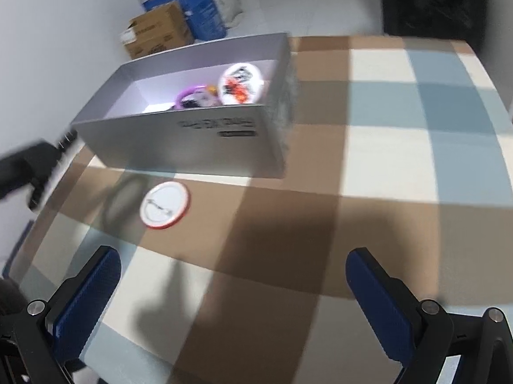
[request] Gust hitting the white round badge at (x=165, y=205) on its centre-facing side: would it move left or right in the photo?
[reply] Left.
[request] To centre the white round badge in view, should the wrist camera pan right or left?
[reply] Left.
